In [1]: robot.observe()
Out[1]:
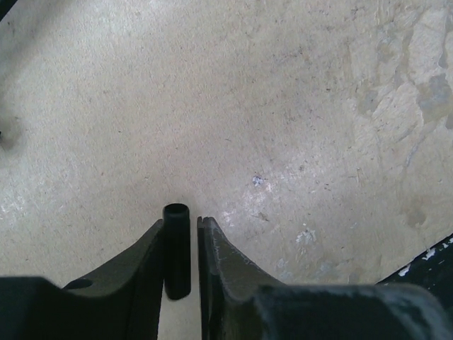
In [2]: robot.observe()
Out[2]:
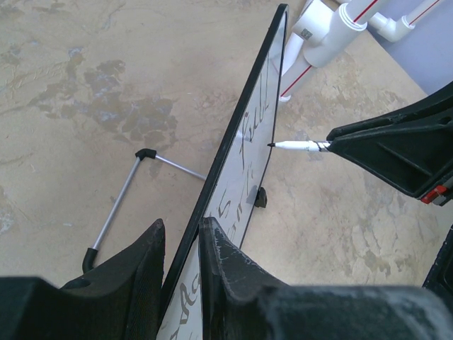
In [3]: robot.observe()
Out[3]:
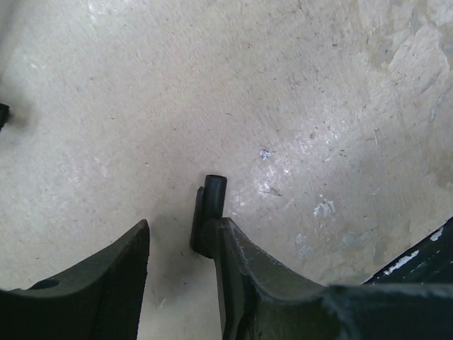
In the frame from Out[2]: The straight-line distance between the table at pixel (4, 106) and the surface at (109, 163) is 13.1 centimeters.
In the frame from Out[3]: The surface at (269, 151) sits 16.0 centimeters from the camera.
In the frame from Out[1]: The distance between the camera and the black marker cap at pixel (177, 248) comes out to 13.7 centimeters.
